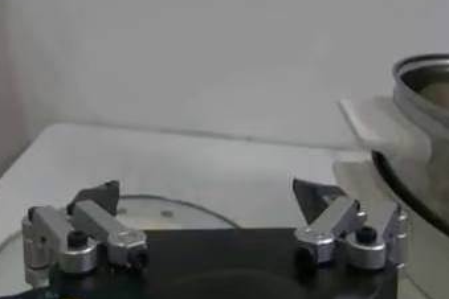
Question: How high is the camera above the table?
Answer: Roughly 310 mm.

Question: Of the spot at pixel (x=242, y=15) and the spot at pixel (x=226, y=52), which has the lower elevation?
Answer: The spot at pixel (x=226, y=52).

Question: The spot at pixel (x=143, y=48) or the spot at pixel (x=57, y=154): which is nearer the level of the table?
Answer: The spot at pixel (x=57, y=154).

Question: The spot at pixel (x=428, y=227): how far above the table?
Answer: Roughly 145 mm.

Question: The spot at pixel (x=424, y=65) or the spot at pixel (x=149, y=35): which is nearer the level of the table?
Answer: The spot at pixel (x=149, y=35).

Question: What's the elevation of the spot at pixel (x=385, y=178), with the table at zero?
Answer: Roughly 150 mm.

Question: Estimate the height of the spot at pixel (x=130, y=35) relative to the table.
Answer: Roughly 154 mm.

